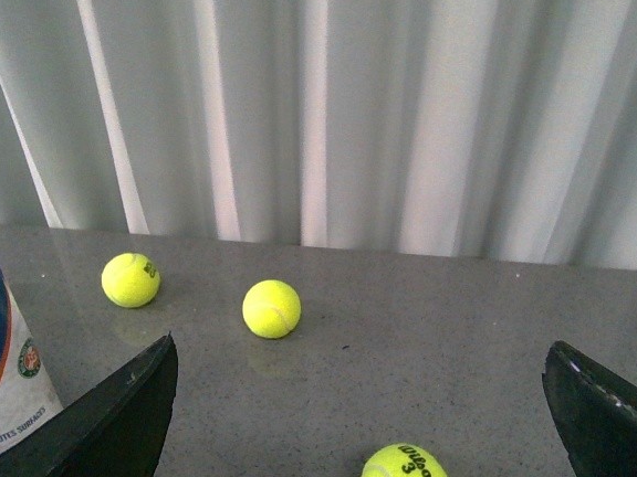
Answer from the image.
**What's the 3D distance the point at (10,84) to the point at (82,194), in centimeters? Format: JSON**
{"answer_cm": 18.6}

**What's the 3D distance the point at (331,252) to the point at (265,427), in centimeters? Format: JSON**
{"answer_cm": 33.4}

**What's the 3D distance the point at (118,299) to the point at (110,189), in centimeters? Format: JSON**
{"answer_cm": 26.0}

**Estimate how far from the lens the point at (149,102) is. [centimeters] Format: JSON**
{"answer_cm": 63.4}

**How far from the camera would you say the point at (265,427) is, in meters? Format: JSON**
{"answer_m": 0.408}

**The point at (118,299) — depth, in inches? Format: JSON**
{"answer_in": 21.2}

